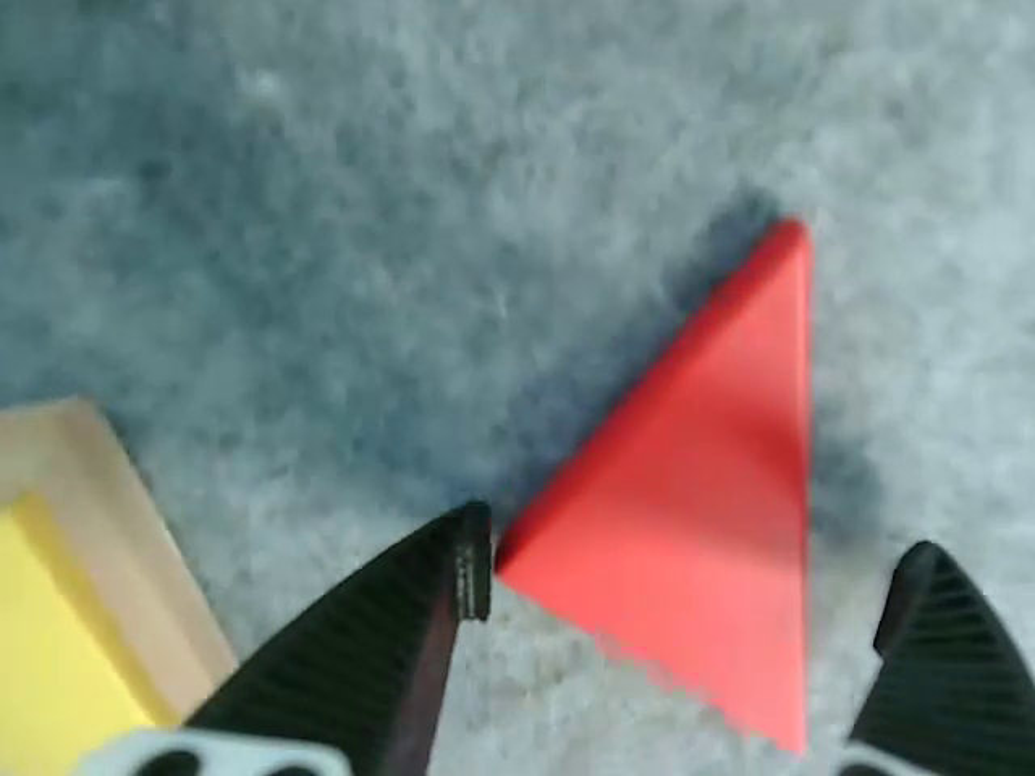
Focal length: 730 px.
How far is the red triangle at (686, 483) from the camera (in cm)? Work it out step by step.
Physical size ≈ 3.8 cm
Edge pixels: (551, 482), (805, 485)
Size in the image = √((805 − 551)² + (485 − 482)²) = 254 px
Distance from the camera = focal length × physical size ÷ size in the image = 730 × 3.8 ÷ 254 = 10.9 cm
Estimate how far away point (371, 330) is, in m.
0.106
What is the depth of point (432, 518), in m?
0.120
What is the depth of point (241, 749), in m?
0.072
